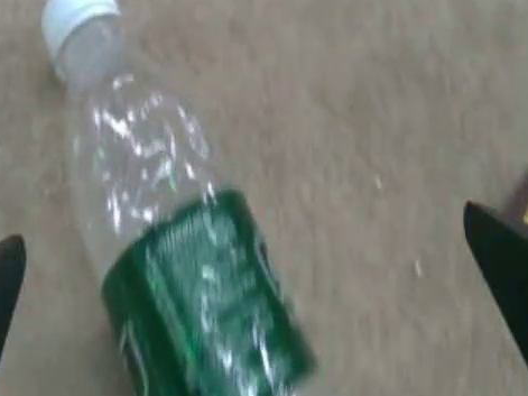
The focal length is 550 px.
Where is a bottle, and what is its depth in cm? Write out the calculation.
Position in the image: (220, 360)
Edge pixels: (105, 306), (264, 246)
Span in pixels = √((264 - 105)² + (306 - 246)²) = 170 px
Physical span ≈ 5.5 cm
Depth = focal length · physical span / span in pixels = 550 · 5.5 / 170 = 17.8 cm
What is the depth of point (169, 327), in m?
0.17
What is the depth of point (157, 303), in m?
0.17
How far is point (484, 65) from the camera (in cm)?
35.7
